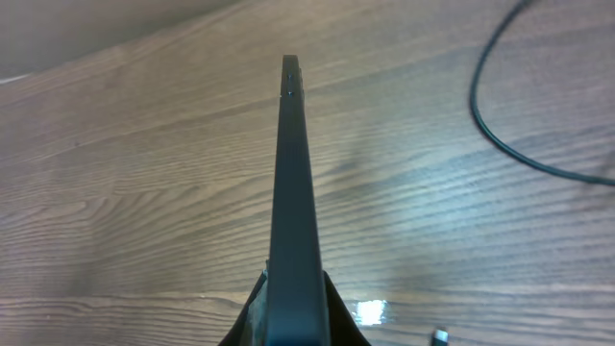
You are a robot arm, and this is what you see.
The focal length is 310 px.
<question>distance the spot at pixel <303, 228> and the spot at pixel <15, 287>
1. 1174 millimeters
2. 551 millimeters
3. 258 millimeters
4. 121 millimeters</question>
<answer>2.</answer>
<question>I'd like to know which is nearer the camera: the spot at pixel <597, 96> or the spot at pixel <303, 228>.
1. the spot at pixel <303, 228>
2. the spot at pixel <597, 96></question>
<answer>1.</answer>
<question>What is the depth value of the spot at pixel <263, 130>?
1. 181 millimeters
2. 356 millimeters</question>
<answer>2.</answer>
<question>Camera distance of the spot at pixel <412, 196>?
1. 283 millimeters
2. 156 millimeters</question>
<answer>1.</answer>
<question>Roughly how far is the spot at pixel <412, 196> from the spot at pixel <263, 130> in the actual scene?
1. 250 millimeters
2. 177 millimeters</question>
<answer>2.</answer>
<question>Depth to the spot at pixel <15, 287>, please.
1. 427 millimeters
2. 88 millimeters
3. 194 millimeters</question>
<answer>1.</answer>
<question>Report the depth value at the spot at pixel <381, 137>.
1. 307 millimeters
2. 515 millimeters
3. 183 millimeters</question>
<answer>1.</answer>
